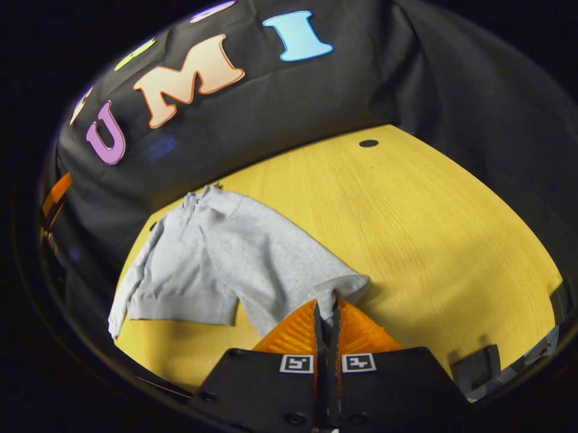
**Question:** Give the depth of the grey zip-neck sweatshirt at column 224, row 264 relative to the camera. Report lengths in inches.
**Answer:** About 12 inches.

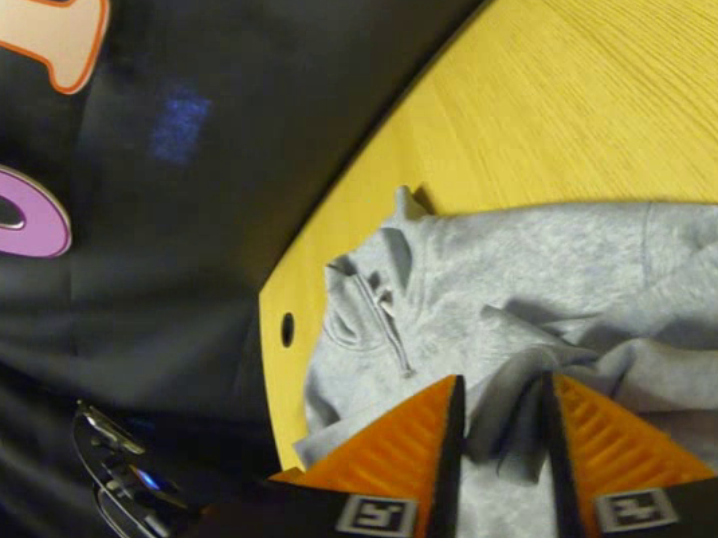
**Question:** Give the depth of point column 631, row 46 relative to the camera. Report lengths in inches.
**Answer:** About 8 inches.

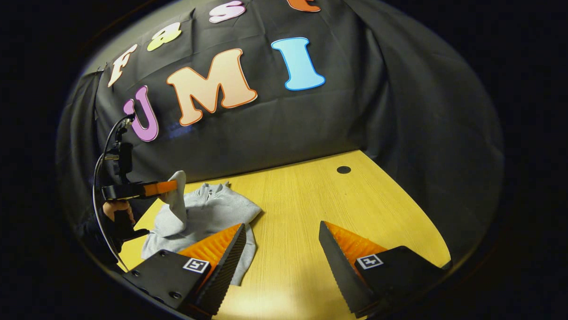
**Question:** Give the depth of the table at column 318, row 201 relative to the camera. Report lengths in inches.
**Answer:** About 17 inches.

